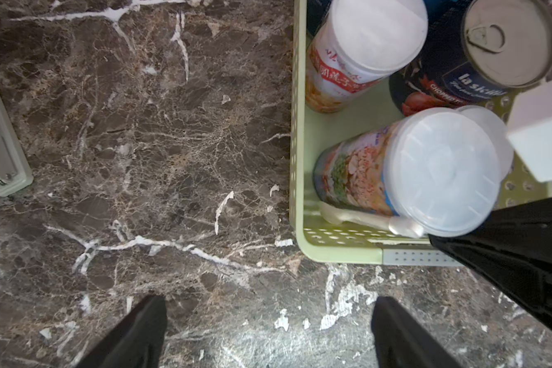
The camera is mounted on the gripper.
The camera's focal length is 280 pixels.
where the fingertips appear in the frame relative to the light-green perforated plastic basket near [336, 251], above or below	below
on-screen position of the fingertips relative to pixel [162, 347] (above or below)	above
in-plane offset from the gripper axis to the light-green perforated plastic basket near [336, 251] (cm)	right 5; down 6
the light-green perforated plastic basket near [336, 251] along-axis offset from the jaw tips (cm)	9
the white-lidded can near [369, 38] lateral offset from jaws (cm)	right 7
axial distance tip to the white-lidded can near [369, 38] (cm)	13
